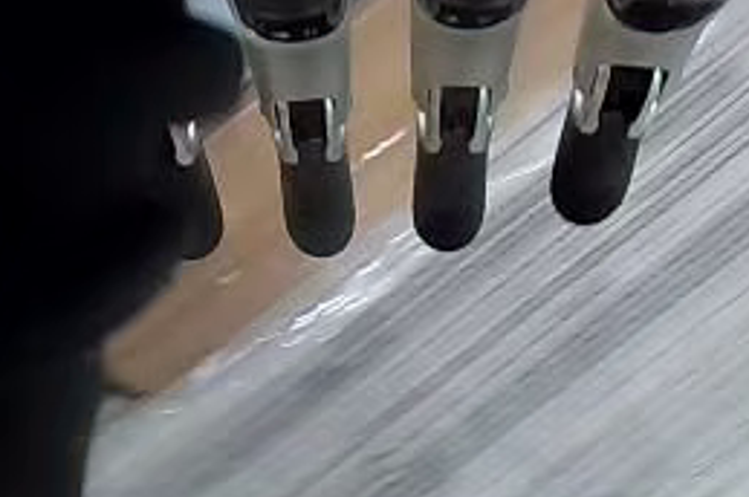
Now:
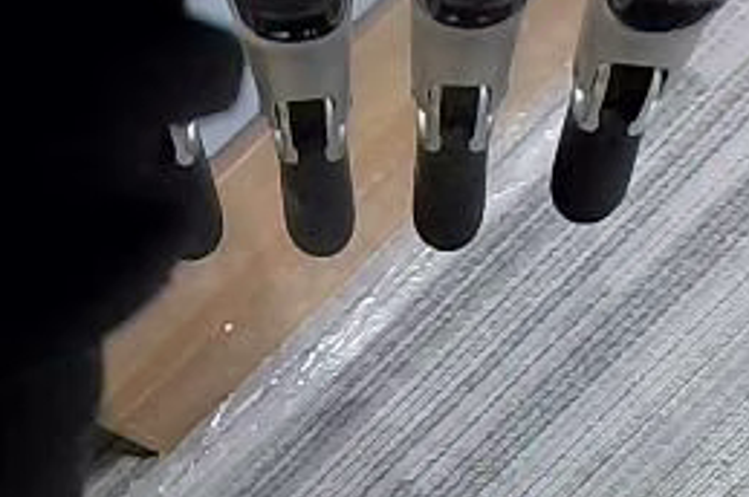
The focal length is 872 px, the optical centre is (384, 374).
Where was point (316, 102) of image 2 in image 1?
on the gripper
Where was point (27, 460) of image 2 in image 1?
on the gripper
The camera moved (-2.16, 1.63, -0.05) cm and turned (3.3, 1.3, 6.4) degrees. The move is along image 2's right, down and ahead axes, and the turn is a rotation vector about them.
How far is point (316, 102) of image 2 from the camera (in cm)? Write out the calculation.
Same point in image 1: it moves with the camera, so can't triangulate
Depth ≈ 14.3 cm
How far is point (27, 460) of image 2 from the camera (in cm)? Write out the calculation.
Same point in image 1: it moves with the camera, so can't triangulate
Depth ≈ 6.4 cm
